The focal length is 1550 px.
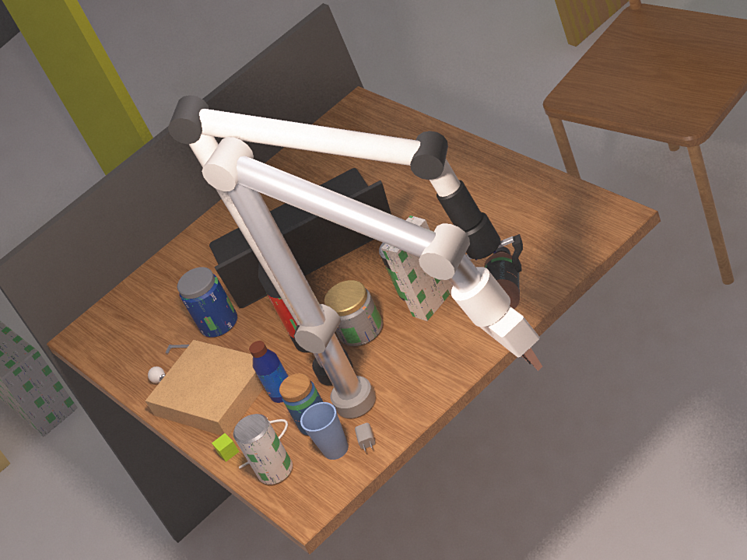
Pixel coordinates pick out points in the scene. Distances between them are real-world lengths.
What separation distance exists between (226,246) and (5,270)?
1.489 feet

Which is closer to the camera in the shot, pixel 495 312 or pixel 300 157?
pixel 495 312

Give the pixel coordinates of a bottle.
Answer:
(268, 369)

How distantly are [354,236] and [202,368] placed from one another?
1.311 ft

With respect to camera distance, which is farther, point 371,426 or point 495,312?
point 371,426

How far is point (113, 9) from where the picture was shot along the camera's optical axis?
5676 millimetres

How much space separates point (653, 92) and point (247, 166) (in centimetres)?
141.7

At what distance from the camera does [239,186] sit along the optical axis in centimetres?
244.0

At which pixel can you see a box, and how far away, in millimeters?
(207, 388), 2895 millimeters

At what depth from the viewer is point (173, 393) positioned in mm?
2917

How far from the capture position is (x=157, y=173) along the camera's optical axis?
3259mm

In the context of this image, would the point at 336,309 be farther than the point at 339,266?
No

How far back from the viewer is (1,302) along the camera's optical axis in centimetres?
460.4

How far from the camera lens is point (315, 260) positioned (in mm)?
3069

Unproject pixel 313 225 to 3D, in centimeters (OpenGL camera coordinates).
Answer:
(-11.2, 10.3, -292.6)

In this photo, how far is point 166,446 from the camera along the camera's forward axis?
3.542m

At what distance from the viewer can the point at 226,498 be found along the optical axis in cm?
371.9

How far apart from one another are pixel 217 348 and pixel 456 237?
77.9 centimetres

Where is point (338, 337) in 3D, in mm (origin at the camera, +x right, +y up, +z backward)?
(-65, -107, -2916)
